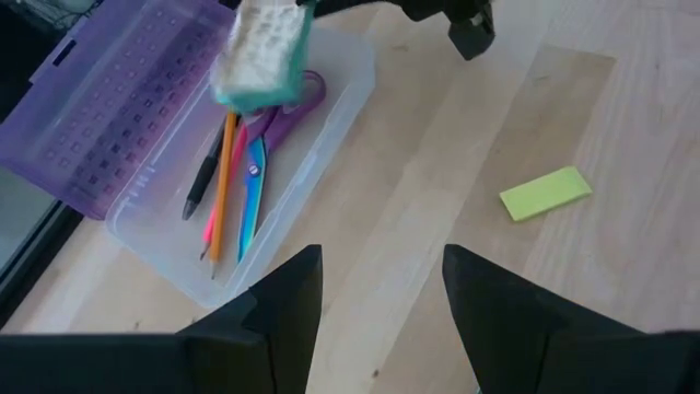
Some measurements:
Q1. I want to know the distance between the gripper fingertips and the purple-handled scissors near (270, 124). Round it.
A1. About 8 inches straight-line.

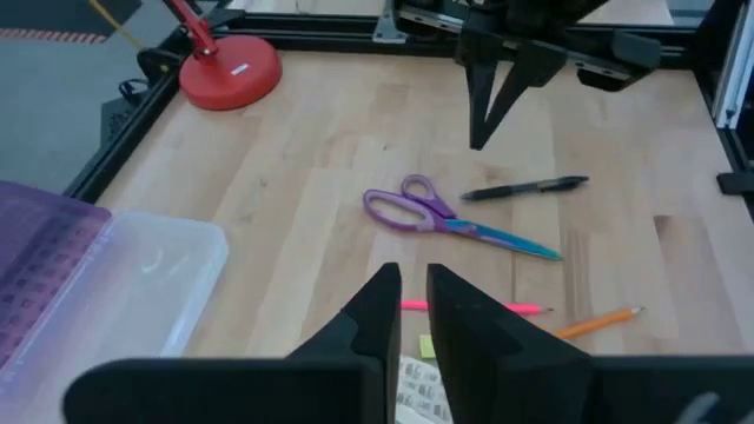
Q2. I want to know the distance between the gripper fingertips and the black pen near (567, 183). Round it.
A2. About 14 inches straight-line.

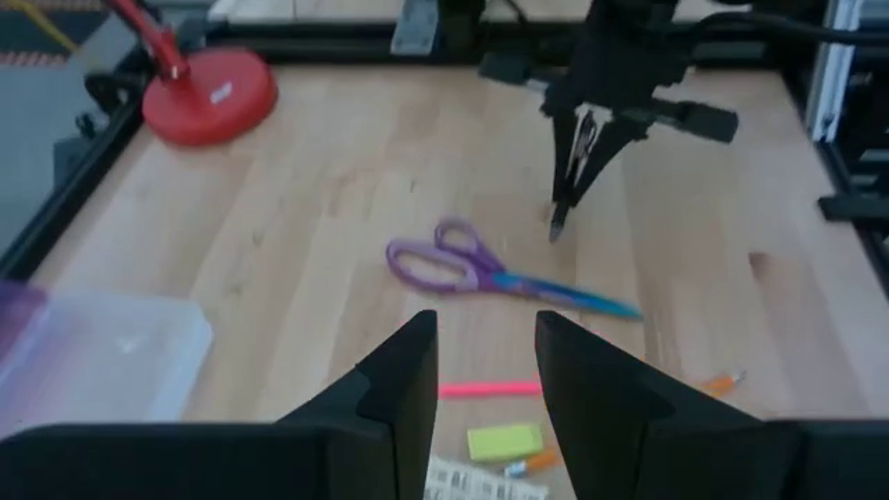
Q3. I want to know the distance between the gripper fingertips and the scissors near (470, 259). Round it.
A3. About 11 inches straight-line.

